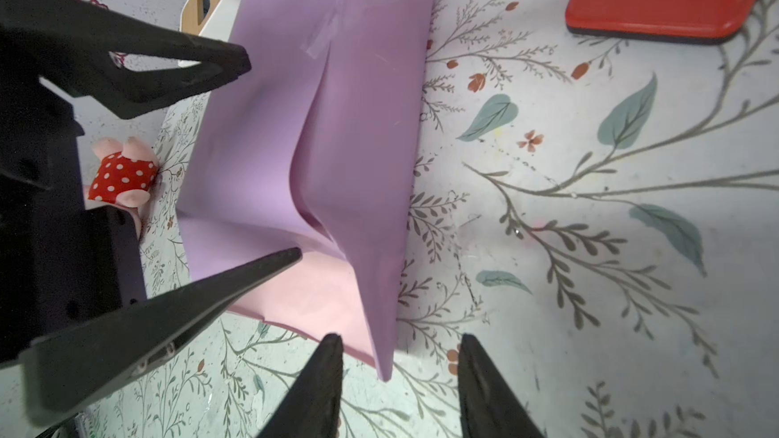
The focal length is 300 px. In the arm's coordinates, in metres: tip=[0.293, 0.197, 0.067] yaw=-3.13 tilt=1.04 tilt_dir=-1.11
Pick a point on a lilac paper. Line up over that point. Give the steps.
Lilac paper: at (300, 172)
Going straight down, the gripper lands at: (473, 346)
Gap right in the picture ~ -0.038 m
Gap up in the picture ~ 0.062 m
Picture right, in the arm's axes = (cos(yaw), sin(yaw)) = (cos(-3.13), sin(-3.13)) = (-1.000, -0.012)
Picture up, in the arm's axes = (-sin(yaw), cos(yaw)) = (0.012, -1.000)
Move = gap right * picture right + gap up * picture up = -0.038 * (-1.000, -0.012) + 0.062 * (0.012, -1.000) = (0.039, -0.062) m
Target = tip + move = (0.293, 0.197) + (0.039, -0.062) = (0.332, 0.135) m
Length of the move = sqrt(0.039**2 + (-0.062)**2) = 0.073 m
Lined up before moving (within 0.02 m)? 0.073 >= 0.02, so no
